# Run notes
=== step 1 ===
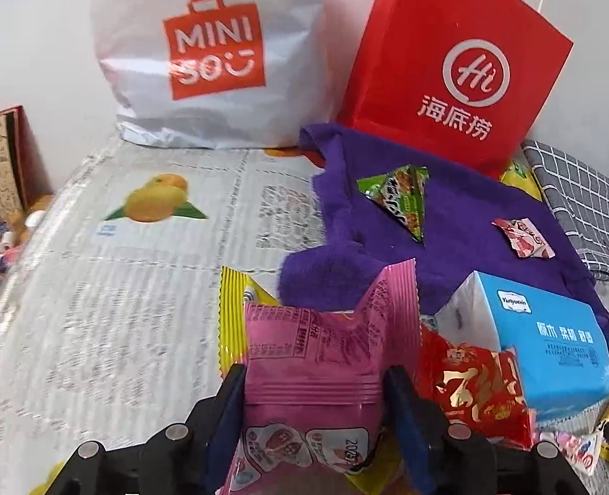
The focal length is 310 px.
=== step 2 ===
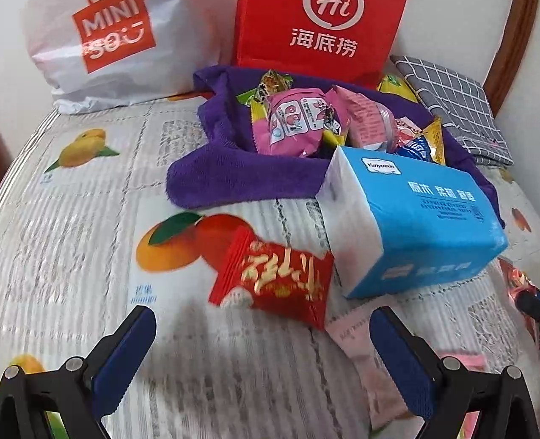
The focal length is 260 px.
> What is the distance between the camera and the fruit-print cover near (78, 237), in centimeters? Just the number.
15.3
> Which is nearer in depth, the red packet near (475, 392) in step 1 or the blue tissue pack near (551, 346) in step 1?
red packet
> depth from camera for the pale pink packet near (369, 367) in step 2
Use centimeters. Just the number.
11.9
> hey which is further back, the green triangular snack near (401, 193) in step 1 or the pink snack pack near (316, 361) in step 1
green triangular snack
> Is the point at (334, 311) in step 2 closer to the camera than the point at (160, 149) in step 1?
Yes
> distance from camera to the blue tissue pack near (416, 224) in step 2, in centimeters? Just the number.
13.3
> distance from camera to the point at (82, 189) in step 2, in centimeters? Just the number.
18.1
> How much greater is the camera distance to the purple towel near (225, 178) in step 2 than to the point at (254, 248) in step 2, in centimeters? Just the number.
2.6
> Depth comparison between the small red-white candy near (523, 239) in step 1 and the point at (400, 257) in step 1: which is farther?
small red-white candy near (523, 239) in step 1
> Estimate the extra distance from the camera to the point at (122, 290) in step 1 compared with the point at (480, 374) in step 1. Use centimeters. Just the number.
8.3
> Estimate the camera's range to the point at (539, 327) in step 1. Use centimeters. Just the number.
14.9
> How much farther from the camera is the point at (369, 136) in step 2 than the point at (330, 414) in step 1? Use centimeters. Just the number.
14.5
